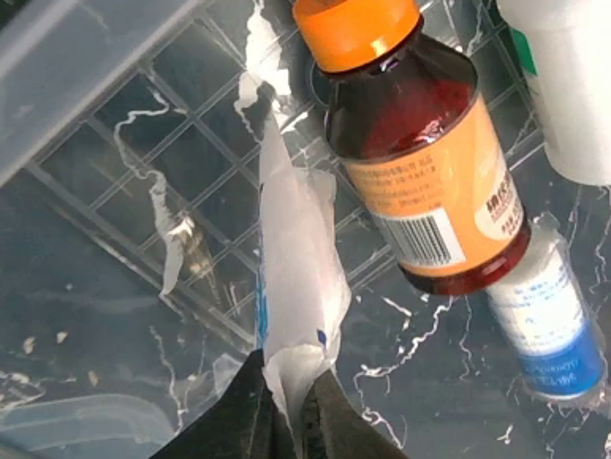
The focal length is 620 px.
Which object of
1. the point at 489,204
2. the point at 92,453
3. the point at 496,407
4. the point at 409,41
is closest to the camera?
the point at 409,41

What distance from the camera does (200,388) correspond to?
0.819 feet

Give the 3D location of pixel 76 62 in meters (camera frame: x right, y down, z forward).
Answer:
(-0.063, -0.046, 0.174)

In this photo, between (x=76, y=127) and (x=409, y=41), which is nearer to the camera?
(x=409, y=41)

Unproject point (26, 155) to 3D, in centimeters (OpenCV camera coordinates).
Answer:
(-8.2, -2.1, 18.3)

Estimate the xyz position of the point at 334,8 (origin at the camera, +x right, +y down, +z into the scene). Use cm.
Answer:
(0.7, -5.2, 15.1)

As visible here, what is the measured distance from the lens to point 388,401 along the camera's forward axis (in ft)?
0.94

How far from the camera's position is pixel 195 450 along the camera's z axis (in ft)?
0.27

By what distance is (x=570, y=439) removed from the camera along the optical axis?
347 millimetres

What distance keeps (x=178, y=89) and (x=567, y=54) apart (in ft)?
0.36

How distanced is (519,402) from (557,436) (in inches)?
1.96

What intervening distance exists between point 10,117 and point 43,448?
14.0 cm

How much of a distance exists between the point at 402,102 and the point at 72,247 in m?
0.12

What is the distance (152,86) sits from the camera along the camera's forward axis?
18.3 cm

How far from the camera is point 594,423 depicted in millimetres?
344

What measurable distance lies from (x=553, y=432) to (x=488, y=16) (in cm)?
24.1

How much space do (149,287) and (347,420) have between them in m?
0.14

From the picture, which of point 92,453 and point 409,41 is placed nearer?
point 409,41

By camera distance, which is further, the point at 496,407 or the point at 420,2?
the point at 496,407

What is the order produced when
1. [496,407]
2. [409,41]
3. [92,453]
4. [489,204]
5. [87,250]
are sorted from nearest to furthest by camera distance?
[409,41], [489,204], [87,250], [92,453], [496,407]

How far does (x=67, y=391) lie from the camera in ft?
0.76

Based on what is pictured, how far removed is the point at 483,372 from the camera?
29.3 centimetres

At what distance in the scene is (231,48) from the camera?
0.18 meters
